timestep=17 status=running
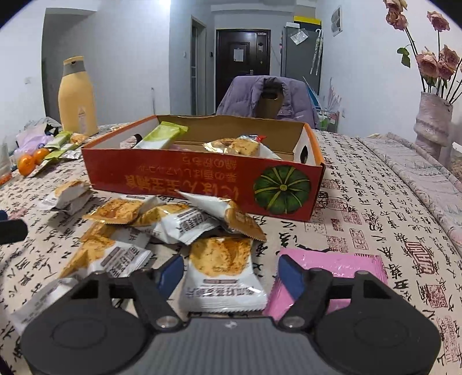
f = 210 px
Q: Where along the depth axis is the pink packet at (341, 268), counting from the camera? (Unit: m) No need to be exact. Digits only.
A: 0.15
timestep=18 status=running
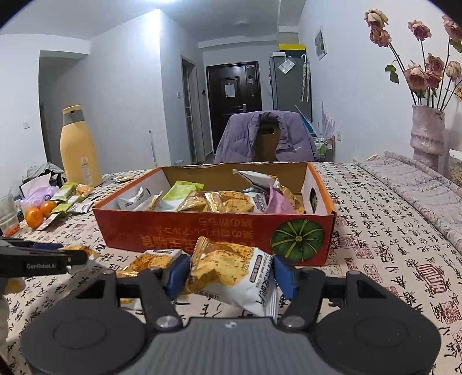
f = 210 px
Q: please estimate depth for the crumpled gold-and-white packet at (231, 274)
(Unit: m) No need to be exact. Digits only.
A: 0.12
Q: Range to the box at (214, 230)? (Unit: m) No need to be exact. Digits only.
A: 0.24
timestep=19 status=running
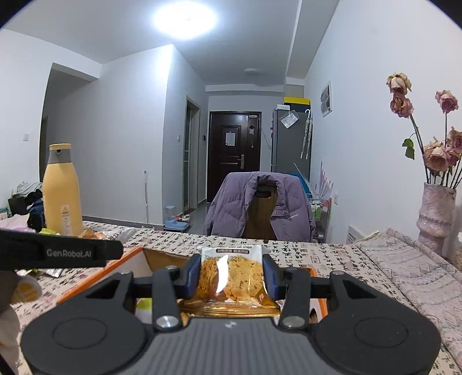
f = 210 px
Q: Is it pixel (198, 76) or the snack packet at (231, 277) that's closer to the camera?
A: snack packet at (231, 277)
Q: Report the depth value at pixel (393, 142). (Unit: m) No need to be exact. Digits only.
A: 0.83
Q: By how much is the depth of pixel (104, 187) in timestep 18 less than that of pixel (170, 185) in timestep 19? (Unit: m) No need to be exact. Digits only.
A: 2.41
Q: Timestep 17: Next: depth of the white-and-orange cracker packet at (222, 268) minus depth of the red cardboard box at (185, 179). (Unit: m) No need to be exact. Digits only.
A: -0.08
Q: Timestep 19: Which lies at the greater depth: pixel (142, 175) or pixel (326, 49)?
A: pixel (142, 175)
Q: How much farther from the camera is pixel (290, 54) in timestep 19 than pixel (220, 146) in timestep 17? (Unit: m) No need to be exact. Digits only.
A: 2.08
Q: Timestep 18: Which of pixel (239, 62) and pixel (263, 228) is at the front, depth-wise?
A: pixel (263, 228)
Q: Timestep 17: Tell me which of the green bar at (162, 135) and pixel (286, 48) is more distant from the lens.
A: pixel (286, 48)
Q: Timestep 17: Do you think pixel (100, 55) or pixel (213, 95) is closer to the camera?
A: pixel (100, 55)
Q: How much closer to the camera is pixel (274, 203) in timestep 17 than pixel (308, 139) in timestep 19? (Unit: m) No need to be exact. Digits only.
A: 2.55
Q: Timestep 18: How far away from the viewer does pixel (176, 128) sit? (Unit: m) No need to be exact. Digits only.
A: 2.96
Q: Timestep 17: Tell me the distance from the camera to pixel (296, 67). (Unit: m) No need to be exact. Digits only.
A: 2.39
